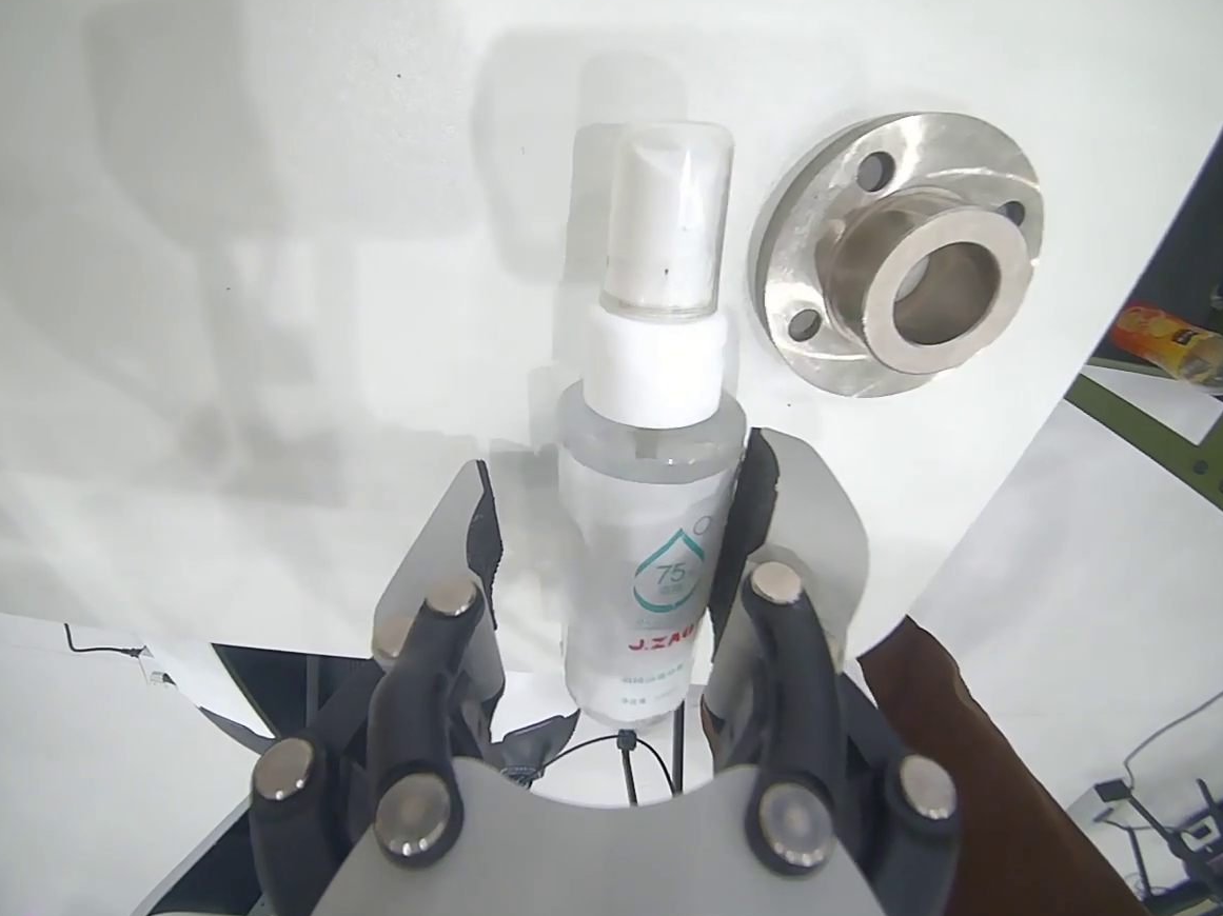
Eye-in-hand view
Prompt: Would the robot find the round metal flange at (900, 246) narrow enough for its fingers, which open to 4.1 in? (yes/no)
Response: yes

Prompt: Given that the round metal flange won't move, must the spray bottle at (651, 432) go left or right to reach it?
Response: right

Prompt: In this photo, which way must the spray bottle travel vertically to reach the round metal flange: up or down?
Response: up

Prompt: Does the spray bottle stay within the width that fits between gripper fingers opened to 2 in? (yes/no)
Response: yes

